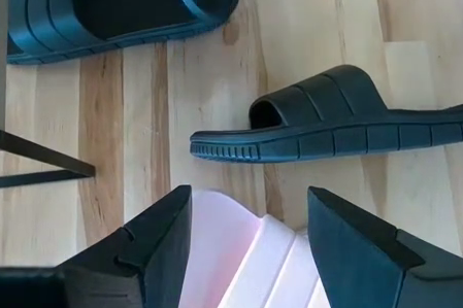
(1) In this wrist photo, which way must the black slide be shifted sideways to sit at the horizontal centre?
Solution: left
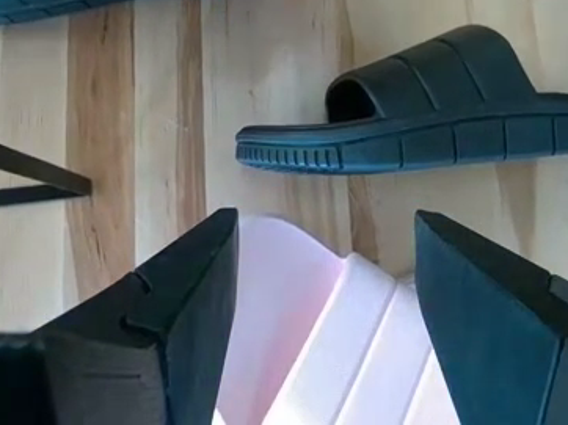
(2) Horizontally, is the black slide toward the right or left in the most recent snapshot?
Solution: right
